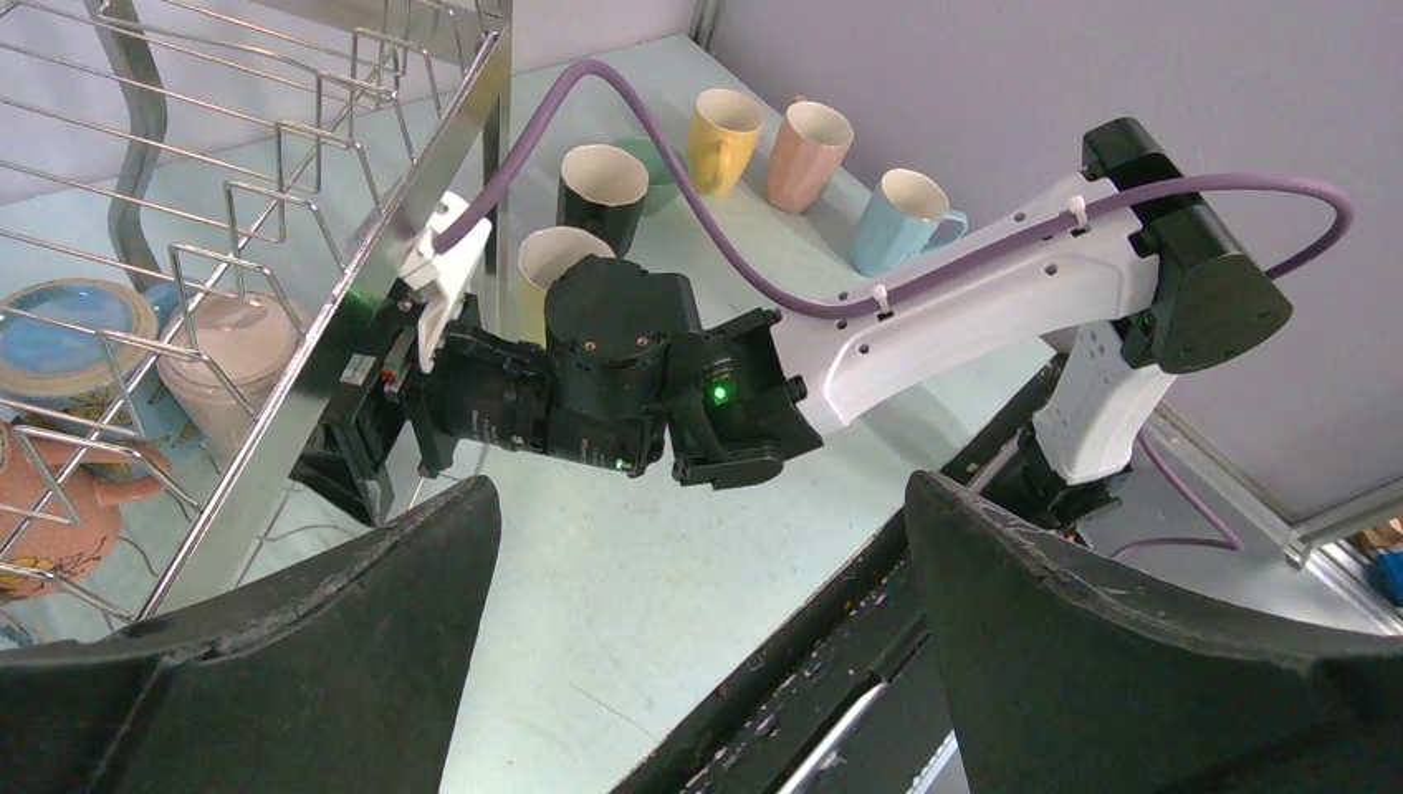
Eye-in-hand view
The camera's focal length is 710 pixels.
Based on the photo, the length of the beige mug located at (816, 131) is estimated at 128 millimeters.
In reality, the beige mug located at (816, 131) is 78 millimeters wide.
Measured from the camera, the dish rack is 729 millimeters away.
